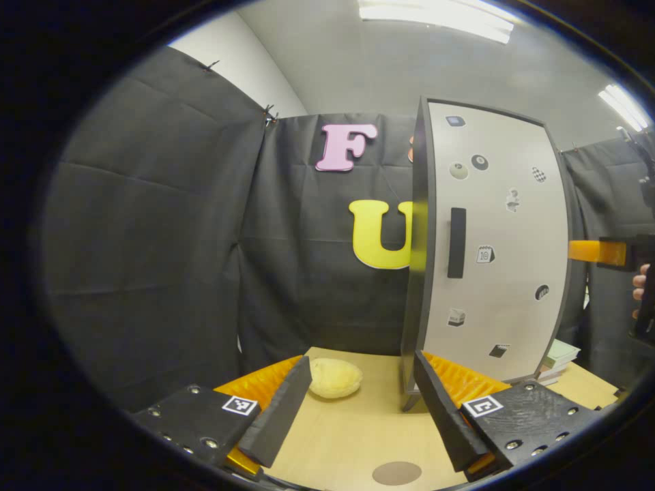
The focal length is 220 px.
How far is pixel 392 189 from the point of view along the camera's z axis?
2.980 ft

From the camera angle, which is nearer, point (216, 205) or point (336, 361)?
point (336, 361)

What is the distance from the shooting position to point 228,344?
0.80 metres

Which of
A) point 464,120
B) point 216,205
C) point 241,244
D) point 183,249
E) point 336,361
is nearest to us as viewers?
point 464,120

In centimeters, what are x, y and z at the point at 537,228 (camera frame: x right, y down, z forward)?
(44.5, -4.5, 30.4)

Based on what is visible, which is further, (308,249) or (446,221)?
(308,249)

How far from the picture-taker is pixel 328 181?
0.97 m

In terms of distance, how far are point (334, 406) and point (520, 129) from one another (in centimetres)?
101.9

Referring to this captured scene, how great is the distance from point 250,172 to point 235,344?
36.41 inches

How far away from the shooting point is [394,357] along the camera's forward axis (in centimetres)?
77.8

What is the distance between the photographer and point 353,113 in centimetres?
104.0

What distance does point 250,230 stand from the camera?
977mm

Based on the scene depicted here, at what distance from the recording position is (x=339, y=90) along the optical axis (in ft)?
6.26

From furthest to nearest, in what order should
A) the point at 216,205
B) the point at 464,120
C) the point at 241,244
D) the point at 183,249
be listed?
1. the point at 241,244
2. the point at 216,205
3. the point at 183,249
4. the point at 464,120

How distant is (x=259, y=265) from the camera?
957 mm

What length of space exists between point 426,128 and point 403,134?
2.301 ft

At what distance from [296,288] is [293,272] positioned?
3.11 inches

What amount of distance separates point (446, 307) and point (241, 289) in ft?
2.87

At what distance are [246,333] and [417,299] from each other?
2.835ft

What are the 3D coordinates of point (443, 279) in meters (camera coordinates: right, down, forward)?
(0.222, 0.075, 0.372)

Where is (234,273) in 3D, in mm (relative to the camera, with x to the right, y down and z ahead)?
(-423, 136, 911)

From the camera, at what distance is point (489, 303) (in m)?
0.34

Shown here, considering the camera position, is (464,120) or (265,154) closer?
(464,120)
